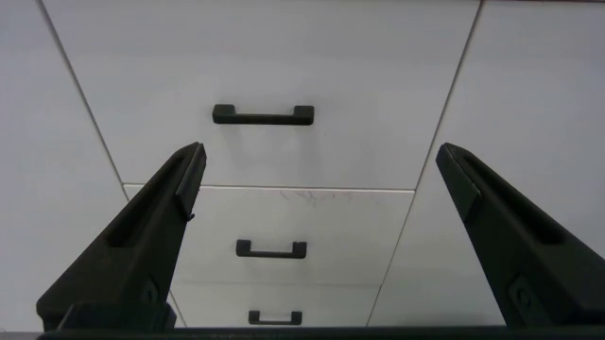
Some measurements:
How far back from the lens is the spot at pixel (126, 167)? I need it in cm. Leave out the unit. 36.3
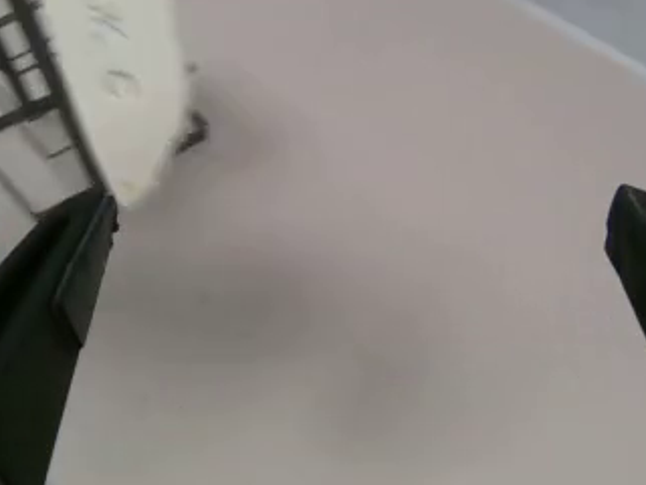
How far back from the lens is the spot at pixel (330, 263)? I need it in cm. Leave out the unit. 41.6
